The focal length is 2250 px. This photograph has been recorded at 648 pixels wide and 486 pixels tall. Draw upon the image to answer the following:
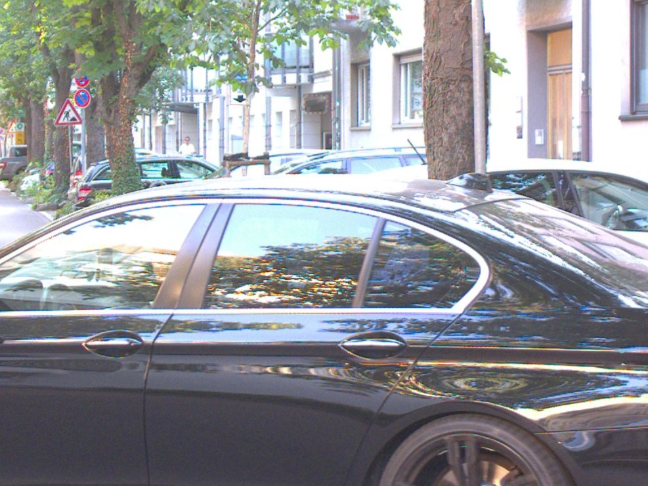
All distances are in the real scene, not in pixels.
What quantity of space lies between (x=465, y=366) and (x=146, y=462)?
4.15 ft

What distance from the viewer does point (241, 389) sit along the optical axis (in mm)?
7710

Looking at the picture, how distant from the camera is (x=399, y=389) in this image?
24.9 ft

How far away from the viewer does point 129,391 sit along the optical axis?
7.91 m

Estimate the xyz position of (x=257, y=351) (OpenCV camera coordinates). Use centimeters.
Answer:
(-23, 37, 774)

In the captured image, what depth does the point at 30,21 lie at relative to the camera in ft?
210

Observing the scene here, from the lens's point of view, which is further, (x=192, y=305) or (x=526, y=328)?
(x=192, y=305)

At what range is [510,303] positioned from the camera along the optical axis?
24.9 ft

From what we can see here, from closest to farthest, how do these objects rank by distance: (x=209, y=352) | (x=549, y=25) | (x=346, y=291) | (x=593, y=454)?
(x=593, y=454) < (x=209, y=352) < (x=346, y=291) < (x=549, y=25)

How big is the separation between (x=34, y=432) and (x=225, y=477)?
0.76m

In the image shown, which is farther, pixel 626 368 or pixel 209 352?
pixel 209 352

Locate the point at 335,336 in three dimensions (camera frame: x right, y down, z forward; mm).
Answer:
(39, 318, 7728)

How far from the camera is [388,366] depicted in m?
7.64

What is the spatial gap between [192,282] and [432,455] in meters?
1.08

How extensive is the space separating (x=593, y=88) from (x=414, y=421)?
25.0 m

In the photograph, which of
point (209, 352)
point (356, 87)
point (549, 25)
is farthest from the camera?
point (356, 87)

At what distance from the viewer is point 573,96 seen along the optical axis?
35383mm

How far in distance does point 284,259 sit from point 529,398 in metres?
1.28

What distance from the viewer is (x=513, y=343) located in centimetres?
751

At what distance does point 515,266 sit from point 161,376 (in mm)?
1308

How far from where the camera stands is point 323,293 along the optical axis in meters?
9.34

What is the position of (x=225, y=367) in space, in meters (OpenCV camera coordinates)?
(-0.34, 0.43, 7.75)

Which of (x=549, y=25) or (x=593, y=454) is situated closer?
(x=593, y=454)
